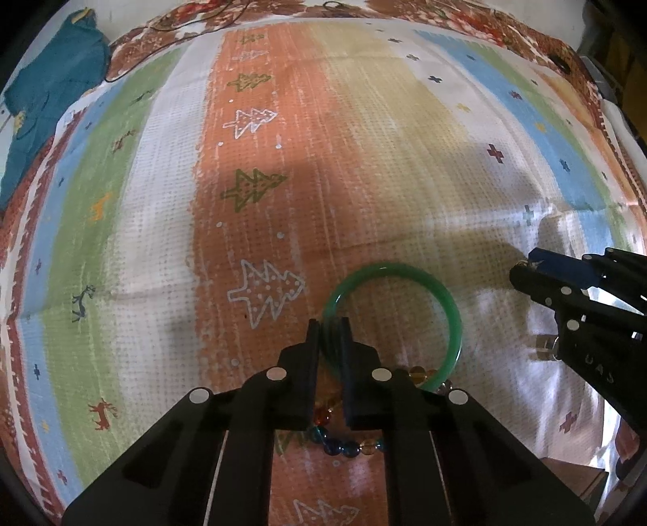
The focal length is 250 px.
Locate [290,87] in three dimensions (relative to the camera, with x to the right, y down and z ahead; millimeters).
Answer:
(-33, -159, 177)

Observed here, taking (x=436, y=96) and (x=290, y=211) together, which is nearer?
(x=290, y=211)

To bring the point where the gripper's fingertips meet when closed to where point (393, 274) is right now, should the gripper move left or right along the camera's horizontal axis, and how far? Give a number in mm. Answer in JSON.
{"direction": "right", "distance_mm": 35}

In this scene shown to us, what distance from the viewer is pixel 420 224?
137 mm

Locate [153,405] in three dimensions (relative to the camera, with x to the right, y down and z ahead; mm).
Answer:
(-99, 79, 98)

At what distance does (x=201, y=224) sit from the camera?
13.5 cm

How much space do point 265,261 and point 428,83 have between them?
0.24 m

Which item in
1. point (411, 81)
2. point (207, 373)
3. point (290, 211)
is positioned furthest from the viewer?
point (411, 81)

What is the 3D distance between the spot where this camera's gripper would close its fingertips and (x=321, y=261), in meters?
0.04

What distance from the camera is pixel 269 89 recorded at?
0.578ft

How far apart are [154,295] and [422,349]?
15.4 cm

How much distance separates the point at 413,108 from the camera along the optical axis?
6.72 inches

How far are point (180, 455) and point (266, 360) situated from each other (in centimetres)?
7.9

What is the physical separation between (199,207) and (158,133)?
0.11 meters

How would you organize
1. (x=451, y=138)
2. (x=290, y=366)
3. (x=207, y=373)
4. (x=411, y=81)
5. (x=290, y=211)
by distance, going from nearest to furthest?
1. (x=290, y=366)
2. (x=207, y=373)
3. (x=290, y=211)
4. (x=451, y=138)
5. (x=411, y=81)

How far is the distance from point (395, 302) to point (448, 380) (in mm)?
54

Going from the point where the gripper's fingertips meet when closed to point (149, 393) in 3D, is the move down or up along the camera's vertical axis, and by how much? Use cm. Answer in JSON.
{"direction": "down", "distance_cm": 3.7}

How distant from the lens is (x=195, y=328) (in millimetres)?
116

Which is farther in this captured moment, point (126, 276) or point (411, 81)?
point (411, 81)

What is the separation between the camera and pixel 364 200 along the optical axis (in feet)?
0.46

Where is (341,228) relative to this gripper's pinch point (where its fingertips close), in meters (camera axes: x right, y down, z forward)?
(0.007, -0.056, 0.005)

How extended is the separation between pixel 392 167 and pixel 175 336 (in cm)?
16.6

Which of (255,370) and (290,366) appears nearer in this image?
(290,366)

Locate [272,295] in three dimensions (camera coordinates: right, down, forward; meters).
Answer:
(-0.029, 0.015, 0.126)

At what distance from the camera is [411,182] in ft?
0.48

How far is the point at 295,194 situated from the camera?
0.14 meters

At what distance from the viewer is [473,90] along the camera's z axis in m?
0.19
